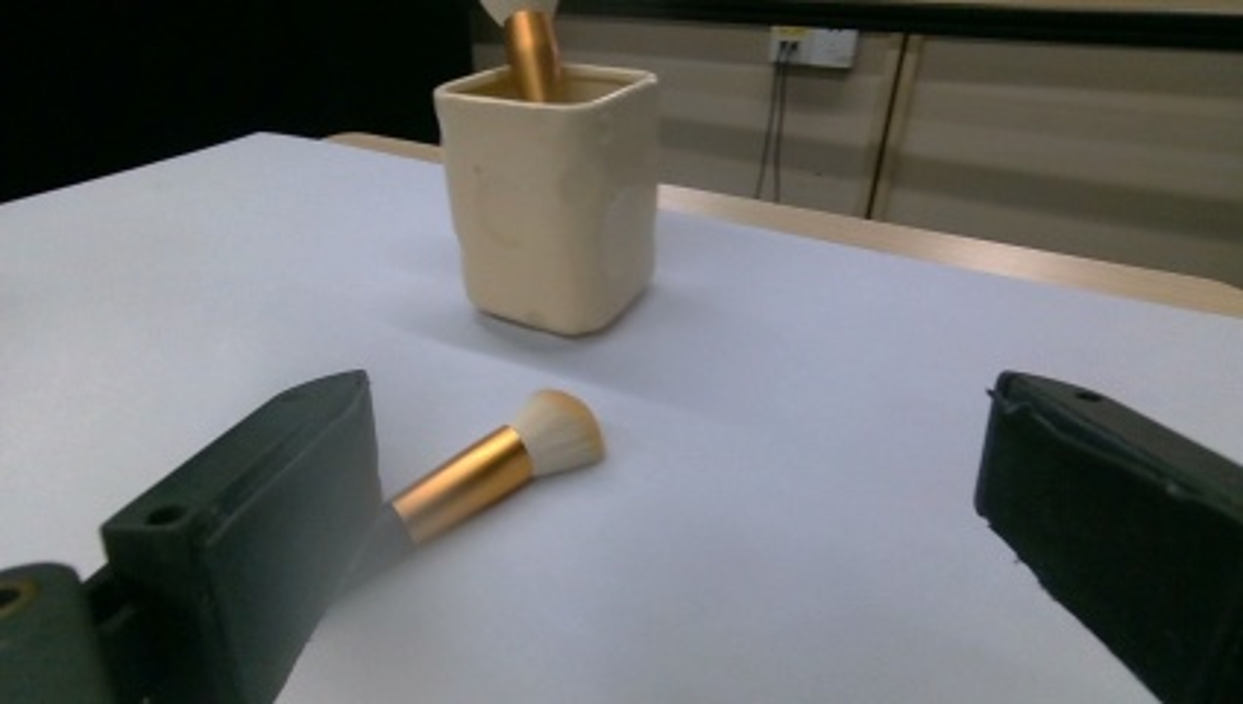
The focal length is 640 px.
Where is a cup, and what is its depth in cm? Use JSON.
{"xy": [549, 162], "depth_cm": 25.3}
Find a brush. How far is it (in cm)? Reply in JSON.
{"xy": [549, 444], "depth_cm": 22.1}
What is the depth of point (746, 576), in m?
0.195
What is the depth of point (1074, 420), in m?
0.073
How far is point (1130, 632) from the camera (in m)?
0.067
